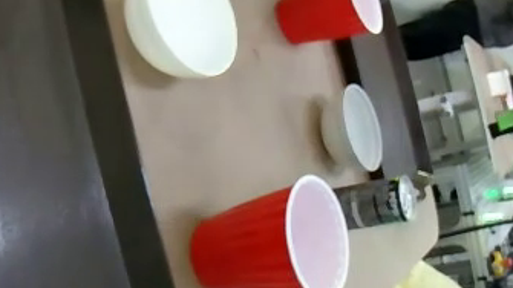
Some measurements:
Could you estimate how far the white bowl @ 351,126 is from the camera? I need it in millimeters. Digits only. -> 690
